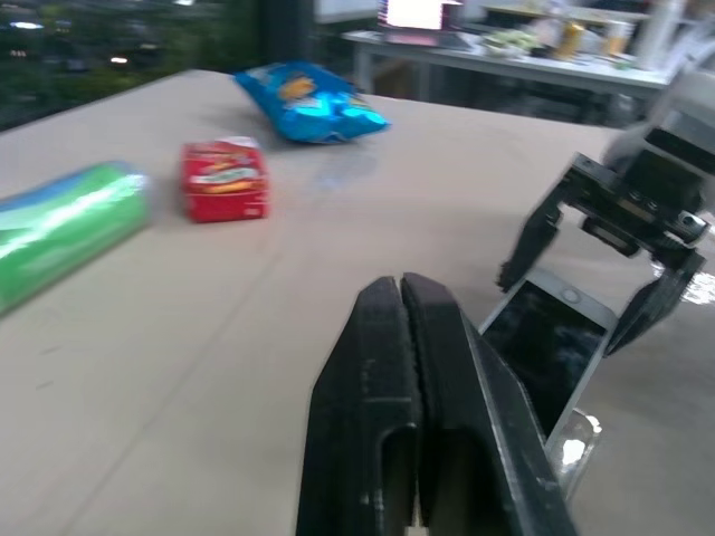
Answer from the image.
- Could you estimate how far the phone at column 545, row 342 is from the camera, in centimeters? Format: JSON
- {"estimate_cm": 21.7}
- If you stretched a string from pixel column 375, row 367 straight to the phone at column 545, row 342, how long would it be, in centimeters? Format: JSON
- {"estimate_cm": 17.9}
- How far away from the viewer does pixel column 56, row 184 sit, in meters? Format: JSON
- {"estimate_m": 0.287}
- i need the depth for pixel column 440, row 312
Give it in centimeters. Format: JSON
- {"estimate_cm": 7.6}
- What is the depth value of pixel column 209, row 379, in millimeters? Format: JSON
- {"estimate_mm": 229}
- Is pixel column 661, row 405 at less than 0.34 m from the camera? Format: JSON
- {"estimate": true}
